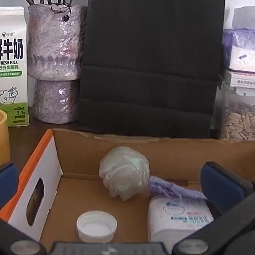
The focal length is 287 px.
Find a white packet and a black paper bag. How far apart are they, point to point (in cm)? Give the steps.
White packet: at (179, 221), depth ≈ 23.5 cm
Black paper bag: at (152, 45), depth ≈ 50.2 cm
Offset in the image plane ≈ 20.2 cm
Depth offset = 50.2 − 23.5 = 26.7 cm
Distance = √(offset in the image plane² + depth offset²) = √(20.2² + 26.7²) = 33.5 cm
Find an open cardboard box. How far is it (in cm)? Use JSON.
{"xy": [166, 151], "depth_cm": 36.4}
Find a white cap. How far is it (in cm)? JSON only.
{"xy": [95, 226], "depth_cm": 26.4}
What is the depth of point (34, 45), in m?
0.53
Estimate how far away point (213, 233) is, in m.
0.06
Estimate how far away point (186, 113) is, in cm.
50.6
